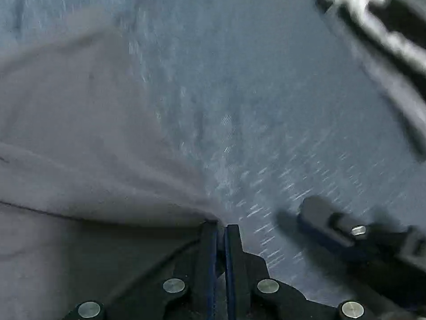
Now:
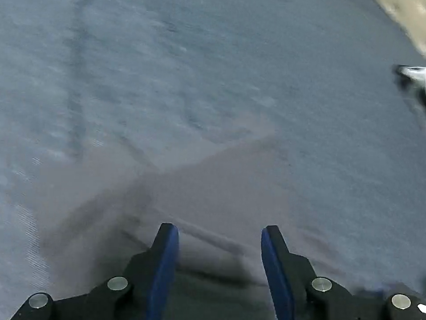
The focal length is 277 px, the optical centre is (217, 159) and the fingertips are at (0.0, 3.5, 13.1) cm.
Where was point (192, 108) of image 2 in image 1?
[20, 16]
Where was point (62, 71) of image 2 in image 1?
out of view
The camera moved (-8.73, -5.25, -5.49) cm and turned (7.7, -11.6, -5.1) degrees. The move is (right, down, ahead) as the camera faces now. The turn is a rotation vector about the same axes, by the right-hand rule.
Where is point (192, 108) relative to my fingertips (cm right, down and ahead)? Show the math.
In image 1: (20, 16)
Lens distortion: too large to triangulate
Depth: about 25.4 cm
Right of the camera: about -2.4 cm
Down from the camera: about -4.8 cm
From the fingertips = (right, down, depth) - fingertips = (-2.4, -4.8, 25.4) - (0.0, 3.5, 13.1) = (-2.4, -8.3, 12.3) cm
Between the fingers? no
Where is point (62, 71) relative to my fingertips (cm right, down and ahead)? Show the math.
In image 1: out of view, so can't triangulate
Depth: about 22.0 cm
Right of the camera: about -14.6 cm
Down from the camera: about -8.3 cm
From the fingertips = (right, down, depth) - fingertips = (-14.6, -8.3, 22.0) - (0.0, 3.5, 13.1) = (-14.6, -11.8, 8.9) cm
Between the fingers? no
